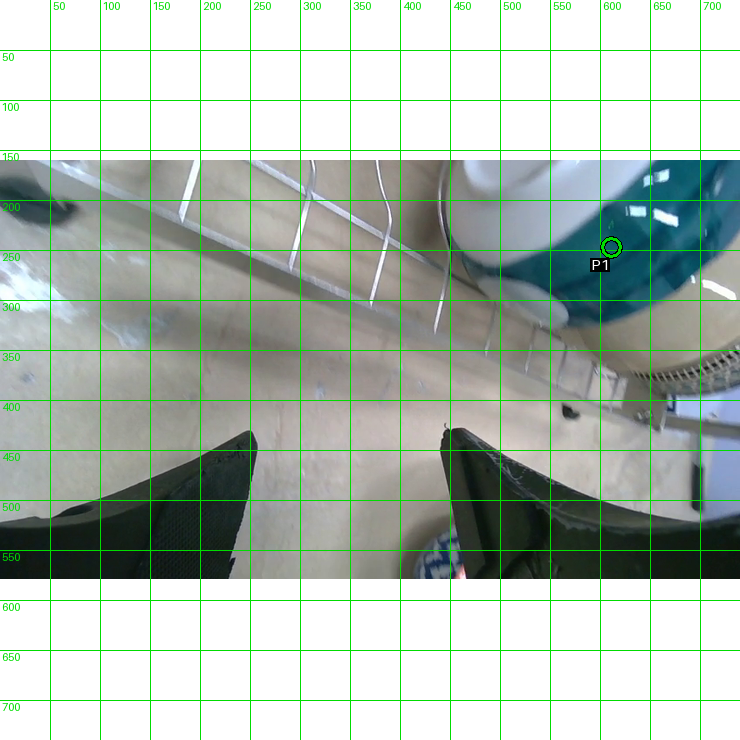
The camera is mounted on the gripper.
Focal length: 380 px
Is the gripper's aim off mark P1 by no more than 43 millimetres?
No

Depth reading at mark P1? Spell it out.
One hundred twenty-six millimetres

